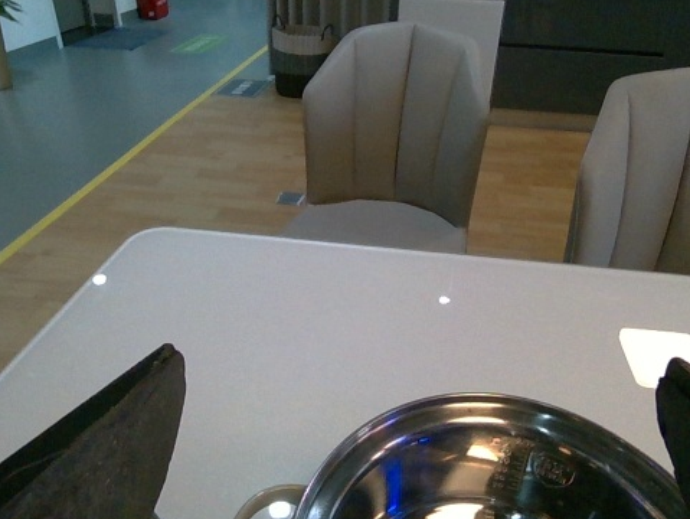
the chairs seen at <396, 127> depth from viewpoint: 1467 millimetres
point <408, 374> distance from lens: 608 millimetres
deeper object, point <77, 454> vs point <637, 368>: Point <637, 368>
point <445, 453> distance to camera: 372 millimetres
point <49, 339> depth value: 655 millimetres
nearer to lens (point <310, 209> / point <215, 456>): Point <215, 456>
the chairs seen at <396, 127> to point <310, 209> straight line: 322 millimetres
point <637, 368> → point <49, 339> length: 652 millimetres
